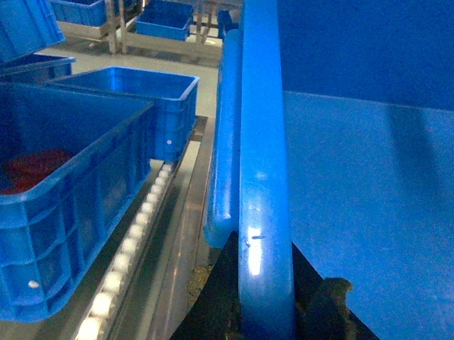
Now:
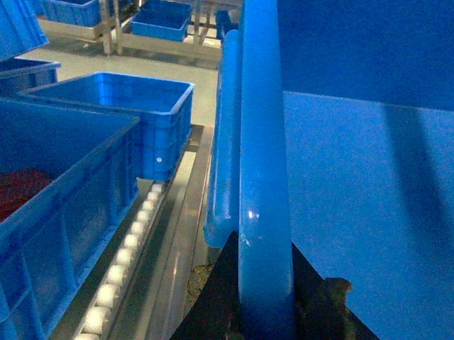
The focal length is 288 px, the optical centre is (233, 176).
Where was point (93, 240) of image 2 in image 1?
[116, 203]
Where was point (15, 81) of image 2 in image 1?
[36, 73]
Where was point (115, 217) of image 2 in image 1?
[133, 187]
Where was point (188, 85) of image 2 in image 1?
[193, 78]
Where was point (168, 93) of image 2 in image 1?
[175, 85]
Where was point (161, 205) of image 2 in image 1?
[170, 184]
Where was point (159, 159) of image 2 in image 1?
[169, 142]
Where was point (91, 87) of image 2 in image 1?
[104, 80]
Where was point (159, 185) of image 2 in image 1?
[169, 165]
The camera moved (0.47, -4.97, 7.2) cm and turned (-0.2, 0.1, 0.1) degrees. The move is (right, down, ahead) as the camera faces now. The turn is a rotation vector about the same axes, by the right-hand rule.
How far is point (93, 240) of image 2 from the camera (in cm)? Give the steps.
Same point in image 1: (116, 203)
Lens distortion: small
Without the rotation = (116, 203) rotated by (0.2, -0.1, -0.1) degrees = (115, 202)
Shift in y = 202 - 240 = -38 px
Pixels from centre = 202 - 176 = 26 px
Depth = (focal length × move down - pixels from centre × move ahead) / shift = (288 × (-4.97) - 26 × 7.2) / (-38) = (-1431.36 - 187.2) / (-38) = -1618.56 / (-38) = 42.6 cm
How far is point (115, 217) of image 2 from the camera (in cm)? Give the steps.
Same point in image 1: (133, 187)
Lens distortion: small
Without the rotation = (133, 187) rotated by (0.2, -0.1, -0.1) degrees = (132, 186)
Shift in y = 186 - 217 = -31 px
Pixels from centre = 186 - 176 = 10 px
Depth = (focal length × move down - pixels from centre × move ahead) / shift = (288 × (-4.97) - 10 × 7.2) / (-31) = (-1431.36 - 72) / (-31) = -1503.36 / (-31) = 48.5 cm
